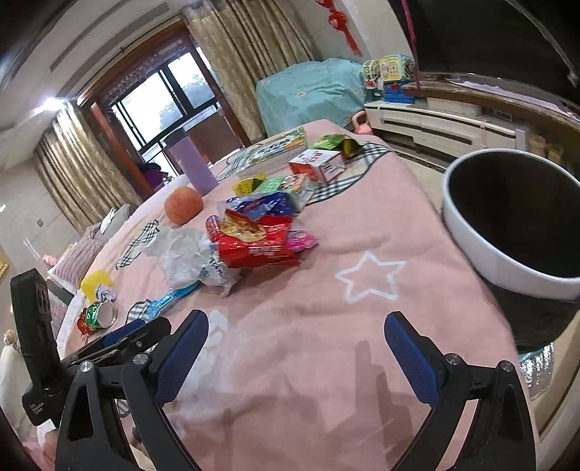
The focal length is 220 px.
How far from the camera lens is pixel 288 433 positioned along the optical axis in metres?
0.11

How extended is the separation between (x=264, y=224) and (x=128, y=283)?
15.41 inches

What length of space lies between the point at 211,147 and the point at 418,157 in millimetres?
3378

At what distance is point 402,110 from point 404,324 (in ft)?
4.69

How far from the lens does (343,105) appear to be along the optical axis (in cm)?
139.9

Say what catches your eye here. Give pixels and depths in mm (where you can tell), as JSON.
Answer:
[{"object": "red snack bag", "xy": [254, 243], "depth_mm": 194}, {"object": "blue bag", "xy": [261, 205], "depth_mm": 267}, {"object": "red-white box", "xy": [319, 165], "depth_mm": 297}, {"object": "white bin", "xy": [508, 225]}]

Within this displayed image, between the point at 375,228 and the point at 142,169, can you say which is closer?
the point at 375,228

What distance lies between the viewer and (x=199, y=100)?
2967mm

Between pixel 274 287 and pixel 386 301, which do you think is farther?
pixel 274 287

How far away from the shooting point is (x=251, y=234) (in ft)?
0.67

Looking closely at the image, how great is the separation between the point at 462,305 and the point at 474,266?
3.4 centimetres

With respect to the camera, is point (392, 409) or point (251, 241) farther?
point (251, 241)

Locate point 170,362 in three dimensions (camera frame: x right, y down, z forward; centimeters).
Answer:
(-4.8, 4.3, 6.8)

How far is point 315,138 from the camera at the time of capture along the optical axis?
488mm

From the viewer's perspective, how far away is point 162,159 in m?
3.25

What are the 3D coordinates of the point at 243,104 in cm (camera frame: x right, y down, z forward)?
(-55.5, -155.8, 199.7)

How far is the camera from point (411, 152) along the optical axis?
1216 millimetres

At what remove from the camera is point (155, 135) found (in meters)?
3.04
